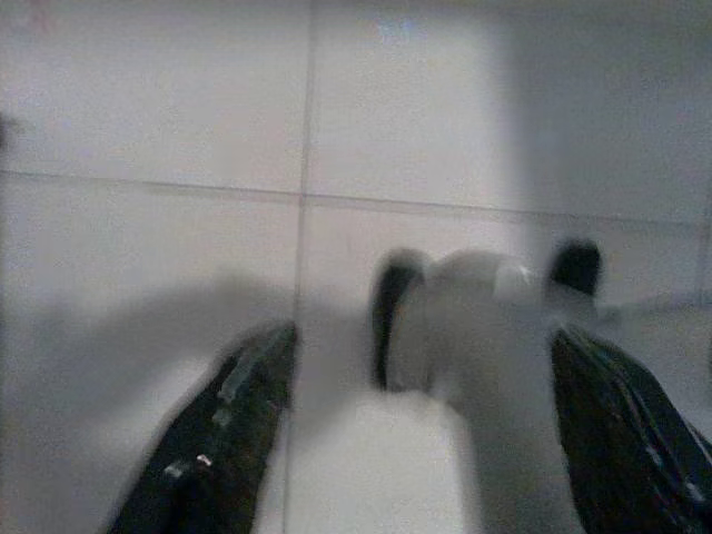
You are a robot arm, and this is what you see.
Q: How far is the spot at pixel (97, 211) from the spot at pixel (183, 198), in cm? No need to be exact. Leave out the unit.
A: 11
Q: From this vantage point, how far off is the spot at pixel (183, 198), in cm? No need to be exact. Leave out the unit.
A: 58
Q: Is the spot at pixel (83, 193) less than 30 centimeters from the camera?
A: Nope.
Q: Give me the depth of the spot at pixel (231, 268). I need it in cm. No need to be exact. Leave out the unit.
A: 58
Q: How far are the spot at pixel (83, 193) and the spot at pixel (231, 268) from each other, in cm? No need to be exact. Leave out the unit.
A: 21
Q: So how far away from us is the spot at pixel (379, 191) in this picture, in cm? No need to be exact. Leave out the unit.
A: 59
